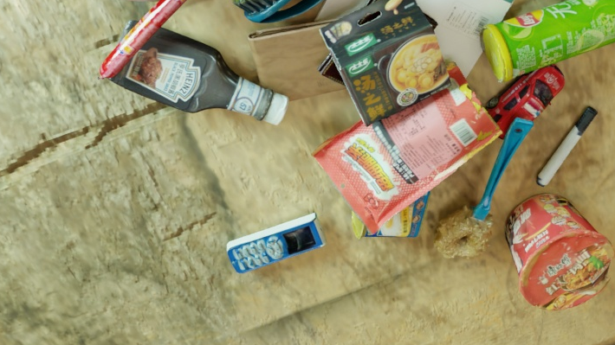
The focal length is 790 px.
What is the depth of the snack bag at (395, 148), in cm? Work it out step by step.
Opposite edges: (337, 190), (473, 92)
Actual size ~ 20.2 cm
Size in pixels = sqrt((473 - 337)**2 + (190 - 92)**2) = 168 px
Distance from the camera = focal length * actual size / size in pixels = 790 * 20.2 / 168 = 95.0 cm
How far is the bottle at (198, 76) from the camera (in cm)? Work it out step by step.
Opposite edges: (134, 54), (285, 112)
Actual size ~ 18.1 cm
Size in pixels = sqrt((285 - 134)**2 + (112 - 54)**2) = 162 px
Distance from the camera = focal length * actual size / size in pixels = 790 * 18.1 / 162 = 88.3 cm
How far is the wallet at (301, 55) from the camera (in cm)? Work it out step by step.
Opposite edges: (248, 39), (330, 21)
Actual size ~ 9.7 cm
Size in pixels = sqrt((330 - 248)**2 + (39 - 21)**2) = 84 px
Distance from the camera = focal length * actual size / size in pixels = 790 * 9.7 / 84 = 91.2 cm
